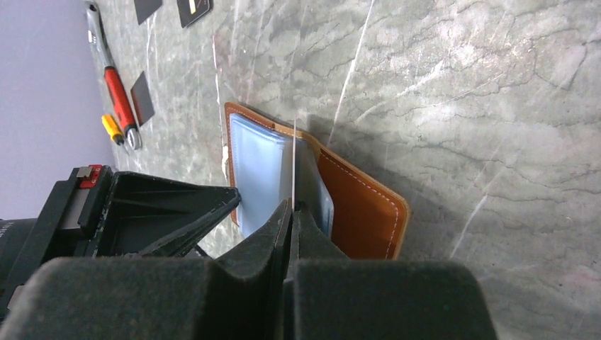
1. Compute the norm of the vector from the spot at pixel x=453, y=163 to the spot at pixel x=462, y=249. Give it in mm. Tell me briefly.
It comes to 34 mm.
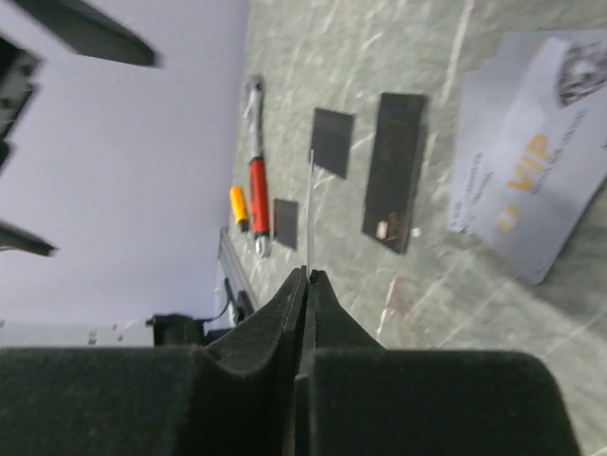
2. Compute the norm of the vector from the spot at pixel x=252, y=265 to the spot at pixel x=446, y=379. Give it in mm. Tell me briefly.
It comes to 604 mm.
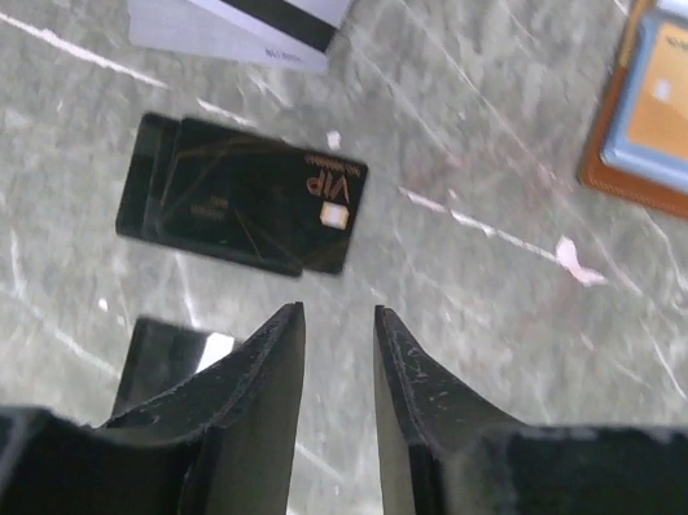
3. Compute the norm of the vector from the spot at pixel x=314, y=45 to the spot at pixel x=399, y=284. Give it in mm. Tell me briefly.
It comes to 115 mm.
